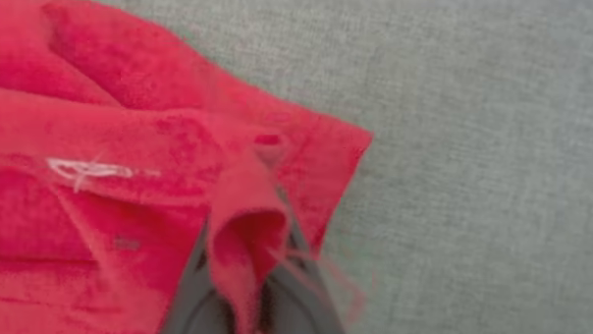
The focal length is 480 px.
How far does the camera sit from pixel column 564, row 269? Use a full sentence. Along the camera's viewing axis, pixel column 564, row 269 is 6.8 in out.
Does pixel column 364, row 20 lie farther from the camera than pixel column 14, row 56? True or false? true
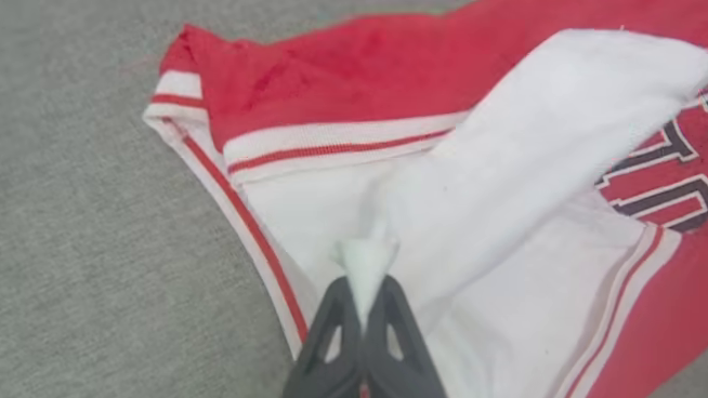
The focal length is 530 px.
How far does the camera sit from the garment at column 329, row 83? Use a full sentence. Along the camera's viewing axis, the garment at column 329, row 83 is 8.2 in out.
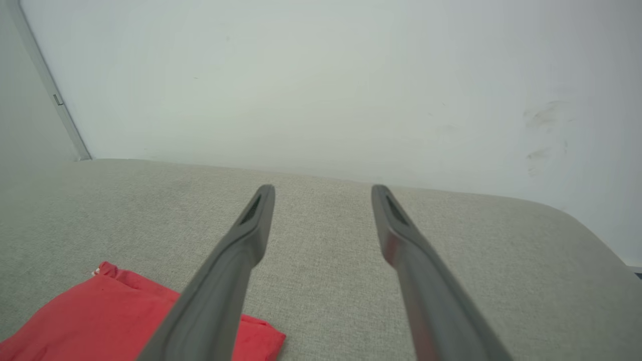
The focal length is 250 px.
How far does the camera sit from pixel column 511, row 76? Use a full sentence. Along the camera's viewing axis, pixel column 511, row 76 is 19.6 in out.
